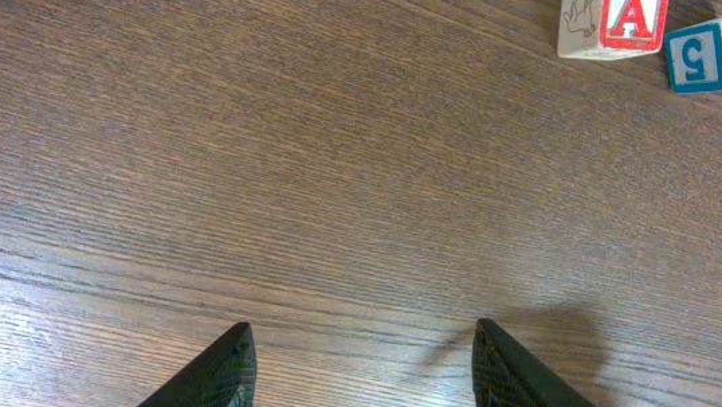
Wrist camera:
From the camera, how far is the surface at (379,59)?
1: 38.4 centimetres
2: 19.7 centimetres
3: 74.7 centimetres
=> 2
What's the distance to the surface at (254,117) from the camera position?
1: 5.6 centimetres
2: 19.5 centimetres
3: 8.5 centimetres
4: 12.9 centimetres
=> 2
what depth is the surface at (679,53) at
1: 2.1 centimetres
2: 9.6 centimetres
3: 4.5 centimetres
4: 20.2 centimetres
=> 4
